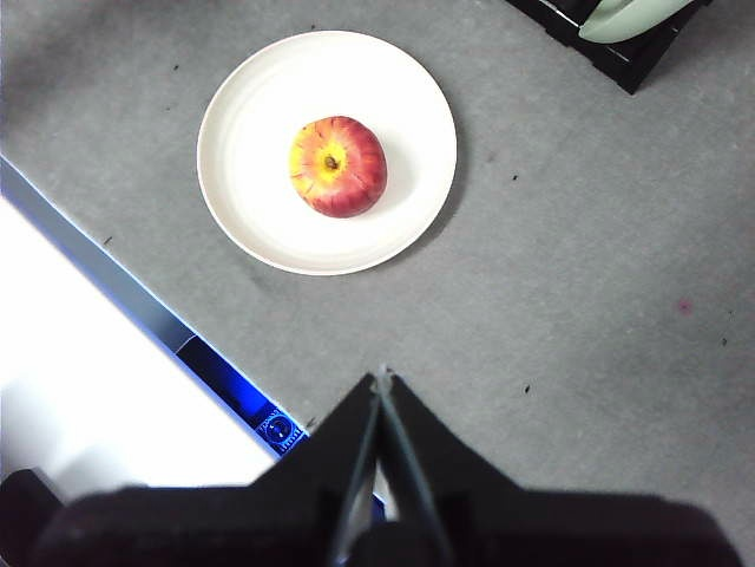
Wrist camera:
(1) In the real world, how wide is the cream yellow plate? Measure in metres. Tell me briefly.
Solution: Maybe 0.201 meters.
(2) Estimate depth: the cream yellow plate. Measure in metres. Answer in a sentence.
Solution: That's 0.423 meters.
